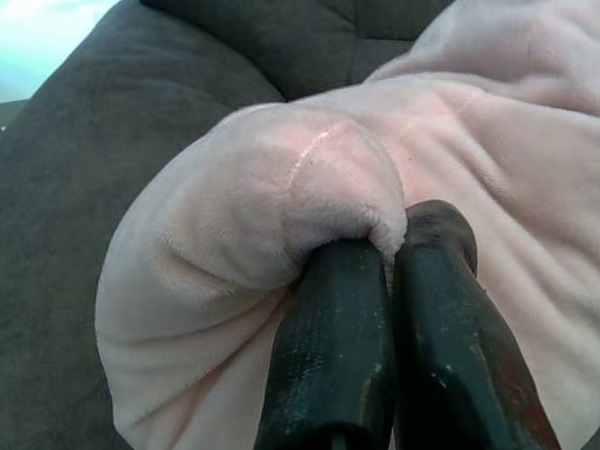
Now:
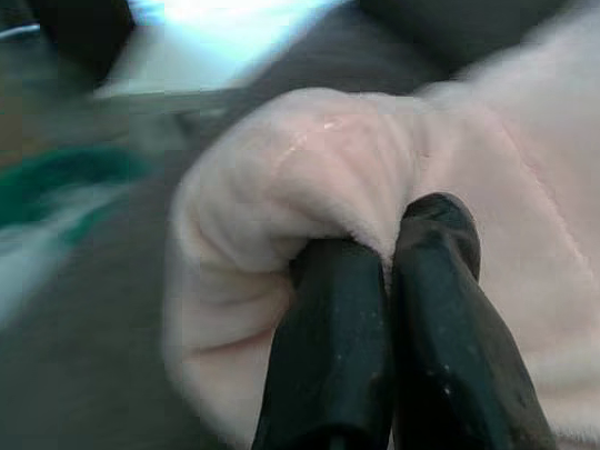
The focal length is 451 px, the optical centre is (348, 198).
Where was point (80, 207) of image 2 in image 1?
out of view
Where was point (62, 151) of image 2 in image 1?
out of view
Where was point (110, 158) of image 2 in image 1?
out of view
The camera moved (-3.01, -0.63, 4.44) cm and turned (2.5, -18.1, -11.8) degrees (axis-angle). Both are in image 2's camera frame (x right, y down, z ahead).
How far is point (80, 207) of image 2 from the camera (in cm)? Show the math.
In image 1: out of view, so can't triangulate
Depth ≈ 87.2 cm
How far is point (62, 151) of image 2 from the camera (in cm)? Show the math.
In image 1: out of view, so can't triangulate
Depth ≈ 88.2 cm
